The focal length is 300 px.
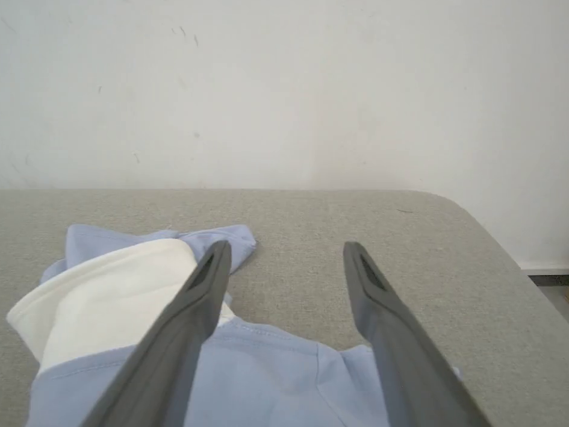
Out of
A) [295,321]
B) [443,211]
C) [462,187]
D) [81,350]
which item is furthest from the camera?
[462,187]

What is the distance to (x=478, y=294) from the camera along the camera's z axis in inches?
11.55

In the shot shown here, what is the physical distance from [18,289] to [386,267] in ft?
1.184

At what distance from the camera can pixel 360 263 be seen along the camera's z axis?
0.096 metres

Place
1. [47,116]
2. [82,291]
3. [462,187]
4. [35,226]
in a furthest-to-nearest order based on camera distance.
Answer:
1. [462,187]
2. [47,116]
3. [35,226]
4. [82,291]

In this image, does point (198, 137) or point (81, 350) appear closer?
point (81, 350)

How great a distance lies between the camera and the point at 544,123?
1.714 feet

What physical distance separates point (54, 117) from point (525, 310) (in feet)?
2.444

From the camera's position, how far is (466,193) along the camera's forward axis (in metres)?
0.612

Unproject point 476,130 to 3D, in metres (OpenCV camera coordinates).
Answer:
(0.352, -0.152, 0.533)

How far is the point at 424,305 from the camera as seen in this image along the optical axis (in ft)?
0.907

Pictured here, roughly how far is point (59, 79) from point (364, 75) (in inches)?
20.08

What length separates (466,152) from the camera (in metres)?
0.559

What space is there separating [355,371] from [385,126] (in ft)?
1.430

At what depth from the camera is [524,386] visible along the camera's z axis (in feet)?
0.704

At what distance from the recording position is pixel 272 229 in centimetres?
36.4

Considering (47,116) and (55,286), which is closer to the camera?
(55,286)

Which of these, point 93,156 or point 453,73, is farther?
point 93,156

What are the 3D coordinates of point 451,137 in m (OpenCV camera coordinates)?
(0.309, -0.141, 0.540)

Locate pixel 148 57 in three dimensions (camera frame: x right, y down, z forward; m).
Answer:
(-0.217, -0.249, 0.468)

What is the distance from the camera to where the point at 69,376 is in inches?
6.43

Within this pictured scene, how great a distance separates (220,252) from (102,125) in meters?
0.560

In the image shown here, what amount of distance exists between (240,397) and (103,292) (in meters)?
0.112
